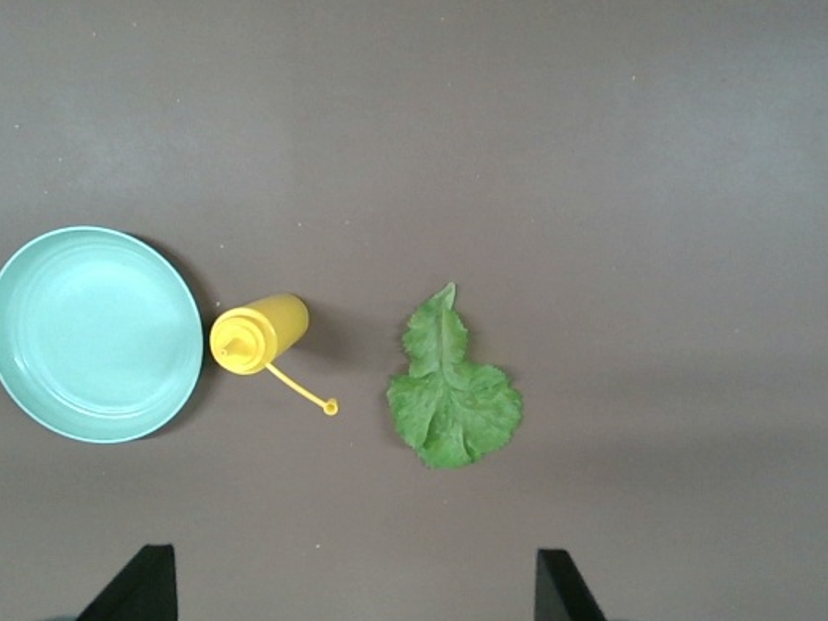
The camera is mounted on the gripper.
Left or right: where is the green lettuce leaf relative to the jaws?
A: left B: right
B: right
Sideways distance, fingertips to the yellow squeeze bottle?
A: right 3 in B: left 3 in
B: left 3 in
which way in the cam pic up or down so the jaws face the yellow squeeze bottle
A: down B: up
B: up
